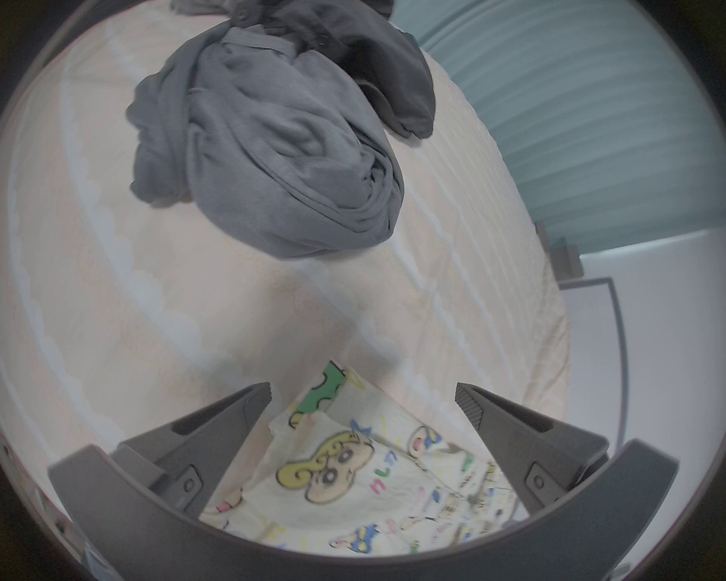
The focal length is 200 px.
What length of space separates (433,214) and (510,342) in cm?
30.9

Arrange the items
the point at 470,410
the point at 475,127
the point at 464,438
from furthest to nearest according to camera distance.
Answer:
the point at 475,127 → the point at 464,438 → the point at 470,410

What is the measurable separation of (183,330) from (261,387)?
0.171ft

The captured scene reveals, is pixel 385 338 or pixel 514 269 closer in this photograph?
pixel 385 338

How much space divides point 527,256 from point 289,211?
2.559 feet

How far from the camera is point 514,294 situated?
1.240ft

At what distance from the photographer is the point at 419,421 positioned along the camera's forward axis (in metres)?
0.16

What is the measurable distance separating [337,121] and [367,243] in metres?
0.07

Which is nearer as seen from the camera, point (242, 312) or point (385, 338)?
point (242, 312)

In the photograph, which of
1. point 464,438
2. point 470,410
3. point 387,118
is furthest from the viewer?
point 464,438

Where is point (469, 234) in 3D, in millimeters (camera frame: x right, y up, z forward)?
(161, 85, 267)

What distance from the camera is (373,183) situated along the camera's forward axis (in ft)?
0.37

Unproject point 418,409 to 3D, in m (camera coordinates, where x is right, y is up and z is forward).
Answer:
(0.051, -0.109, 0.160)

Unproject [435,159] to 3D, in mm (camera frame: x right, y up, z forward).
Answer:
(111, 199, 252)

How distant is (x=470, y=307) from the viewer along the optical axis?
0.24 metres

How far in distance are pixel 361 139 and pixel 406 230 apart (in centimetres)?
9.2

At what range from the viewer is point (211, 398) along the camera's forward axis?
8.2cm

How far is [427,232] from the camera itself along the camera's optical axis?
0.663ft

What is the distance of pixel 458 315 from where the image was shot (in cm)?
21.6

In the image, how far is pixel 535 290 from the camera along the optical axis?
564 millimetres

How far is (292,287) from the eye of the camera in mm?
117

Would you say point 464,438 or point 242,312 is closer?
point 242,312

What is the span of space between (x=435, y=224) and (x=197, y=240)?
8.82 inches
